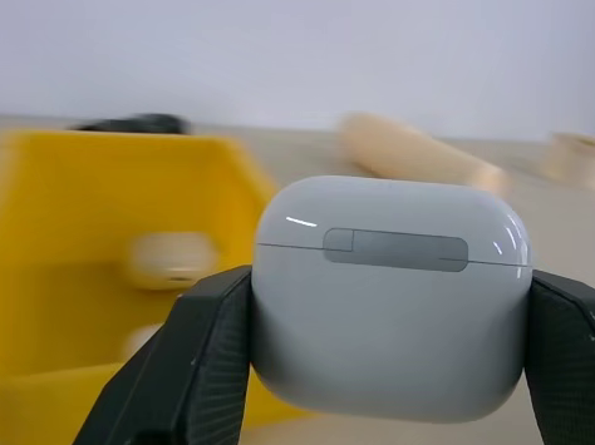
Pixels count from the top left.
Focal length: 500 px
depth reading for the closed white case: 8.7cm.
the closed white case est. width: 5.0cm.
